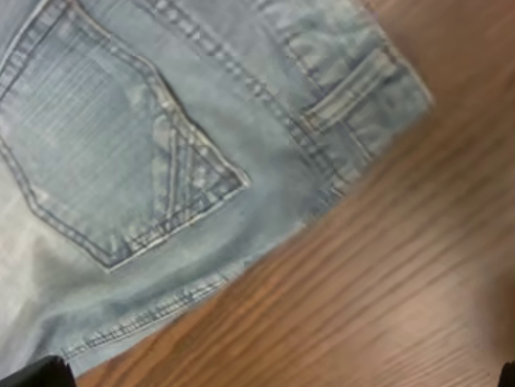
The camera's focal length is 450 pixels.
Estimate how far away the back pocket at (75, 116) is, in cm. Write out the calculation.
Real size: about 13.5 cm
Opposite edges: (17, 46), (172, 233)
Size in the image = sqrt((172 - 17)^2 + (233 - 46)^2) = 243 px
Depth = focal length * real size / size in the image = 450 * 13.5 / 243 = 25.0 cm
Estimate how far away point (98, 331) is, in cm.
29.9
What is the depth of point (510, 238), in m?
0.242
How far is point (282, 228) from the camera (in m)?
0.238
